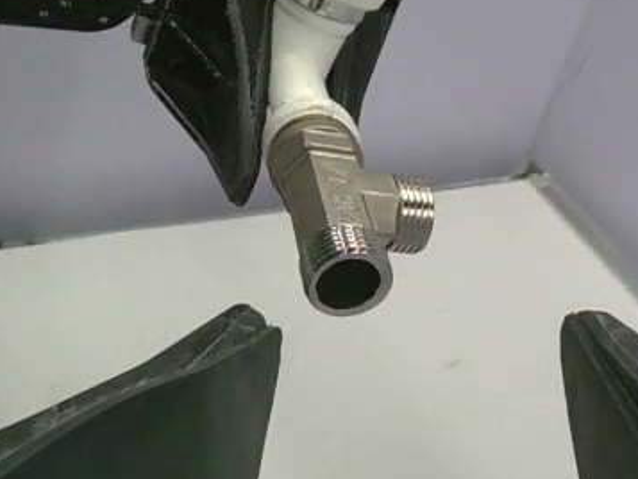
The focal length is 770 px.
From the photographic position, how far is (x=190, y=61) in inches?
10.55

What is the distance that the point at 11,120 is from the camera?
2.564 feet

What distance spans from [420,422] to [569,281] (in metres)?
0.295

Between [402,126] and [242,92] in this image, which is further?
[402,126]

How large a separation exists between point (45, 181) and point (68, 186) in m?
0.024

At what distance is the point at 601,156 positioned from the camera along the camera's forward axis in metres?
0.953

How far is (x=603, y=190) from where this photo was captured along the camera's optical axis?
0.962 meters

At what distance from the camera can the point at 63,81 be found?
30.44 inches

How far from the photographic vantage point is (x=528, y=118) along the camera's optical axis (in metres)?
1.035

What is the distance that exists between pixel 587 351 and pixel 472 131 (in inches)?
36.18

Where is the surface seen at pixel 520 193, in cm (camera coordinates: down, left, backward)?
(-6.1, -27.4, -101.3)

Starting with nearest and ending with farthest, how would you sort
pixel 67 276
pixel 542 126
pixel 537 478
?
pixel 537 478
pixel 67 276
pixel 542 126

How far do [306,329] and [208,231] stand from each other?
176 mm

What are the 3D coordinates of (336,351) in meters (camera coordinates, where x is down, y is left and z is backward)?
(0.109, -0.020, -0.761)

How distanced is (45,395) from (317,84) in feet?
1.761

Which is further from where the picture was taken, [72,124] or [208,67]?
[72,124]

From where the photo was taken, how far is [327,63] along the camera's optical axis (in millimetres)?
240

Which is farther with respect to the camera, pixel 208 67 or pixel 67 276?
pixel 67 276

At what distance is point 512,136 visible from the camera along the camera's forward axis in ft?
3.440

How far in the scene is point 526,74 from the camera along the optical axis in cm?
97.9

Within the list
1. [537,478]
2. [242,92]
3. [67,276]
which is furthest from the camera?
[67,276]

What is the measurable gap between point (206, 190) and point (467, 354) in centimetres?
35.8

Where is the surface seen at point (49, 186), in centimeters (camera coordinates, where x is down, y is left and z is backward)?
(-5.5, 27.5, -84.4)
